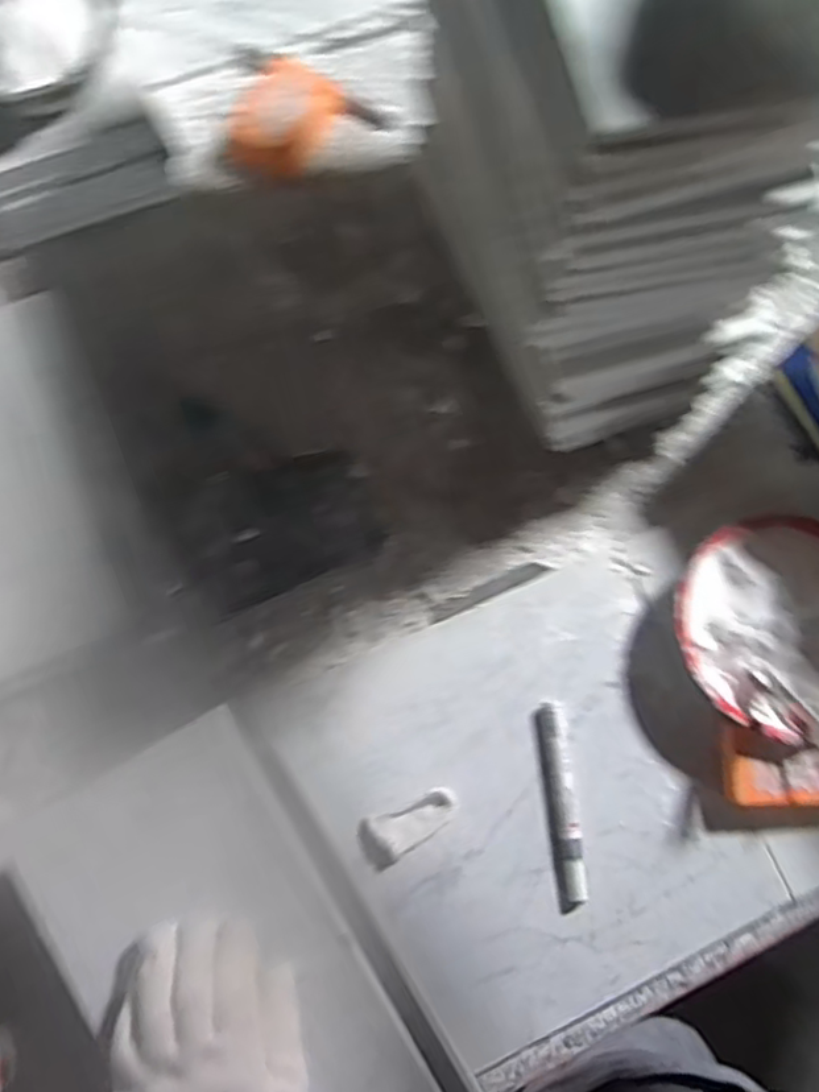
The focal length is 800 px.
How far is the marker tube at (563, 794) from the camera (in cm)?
60.0
